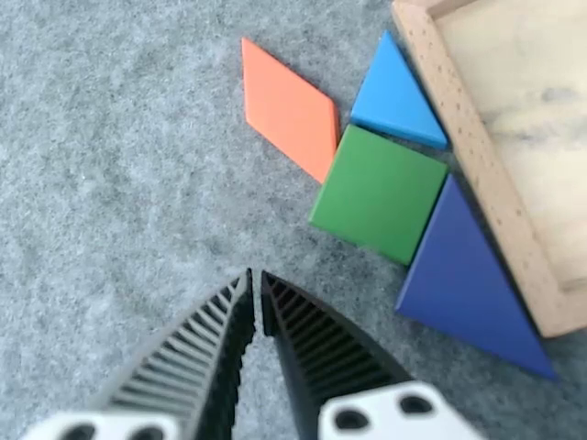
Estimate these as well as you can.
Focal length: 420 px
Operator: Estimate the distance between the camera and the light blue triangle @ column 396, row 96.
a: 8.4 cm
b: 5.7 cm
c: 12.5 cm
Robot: c
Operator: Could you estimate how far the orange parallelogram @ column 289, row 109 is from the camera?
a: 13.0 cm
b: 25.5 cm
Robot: a
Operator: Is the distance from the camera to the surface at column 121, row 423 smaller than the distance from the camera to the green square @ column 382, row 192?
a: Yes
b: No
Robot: a
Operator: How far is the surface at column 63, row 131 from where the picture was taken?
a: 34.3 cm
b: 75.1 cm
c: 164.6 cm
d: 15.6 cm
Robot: d
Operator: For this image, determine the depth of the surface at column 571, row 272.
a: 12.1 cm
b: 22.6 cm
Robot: a
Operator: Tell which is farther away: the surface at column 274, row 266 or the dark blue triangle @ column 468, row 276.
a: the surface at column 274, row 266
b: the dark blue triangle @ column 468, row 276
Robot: a
